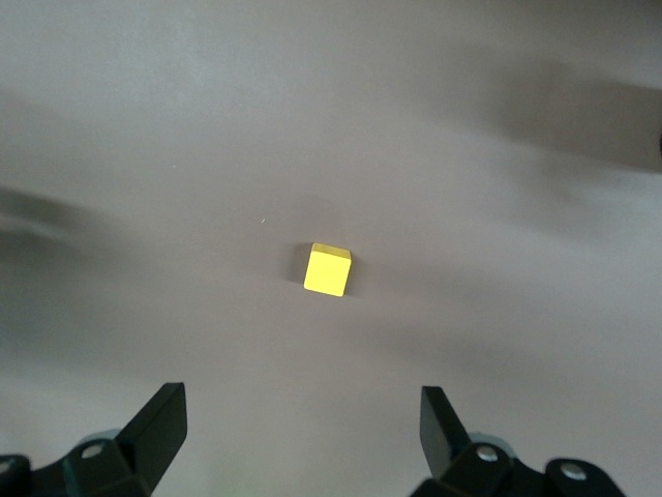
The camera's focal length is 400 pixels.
**Question:** Fingertips to the yellow cube: how far?
Options: 49 cm | 32 cm
**Answer:** 32 cm

